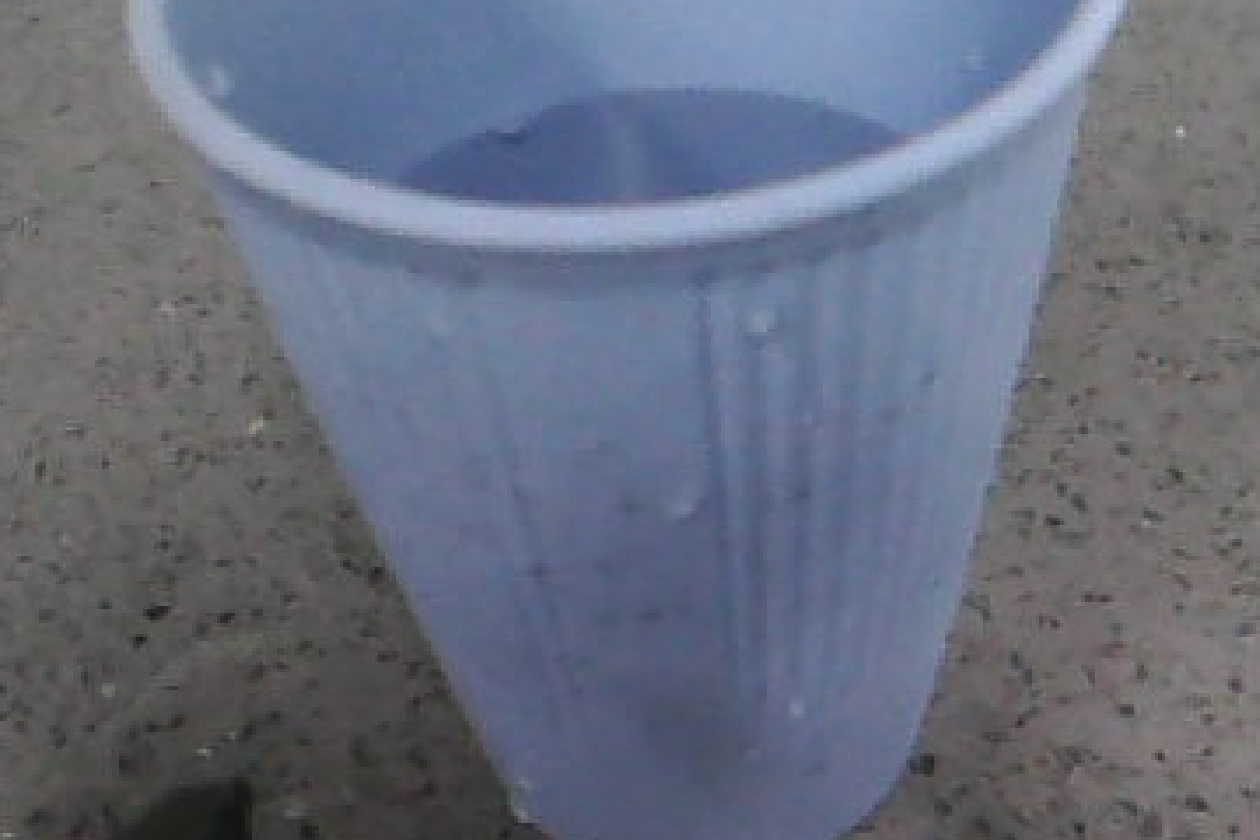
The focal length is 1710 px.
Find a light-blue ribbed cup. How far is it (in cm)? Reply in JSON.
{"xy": [670, 414], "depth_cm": 13.0}
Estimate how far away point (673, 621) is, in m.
0.152
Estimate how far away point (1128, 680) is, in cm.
21.8
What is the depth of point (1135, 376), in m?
0.258
